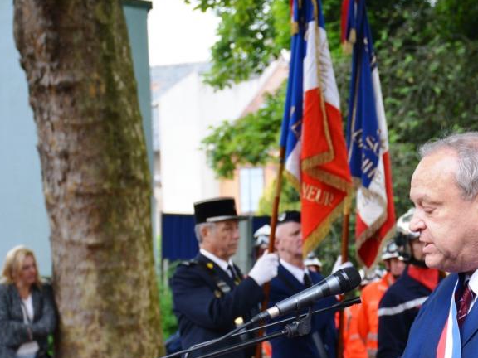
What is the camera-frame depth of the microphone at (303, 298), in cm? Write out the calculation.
Edges: (244, 325), (357, 269)
True size across the line of sight ≈ 34.2 cm
Apparent size = sqrt((357 - 244)^2 + (325 - 269)^2) = 126 px
Focal length ≈ 1370 px
Depth = focal length * true size / apparent size = 1370 * 34.2 / 126 = 371.9 cm
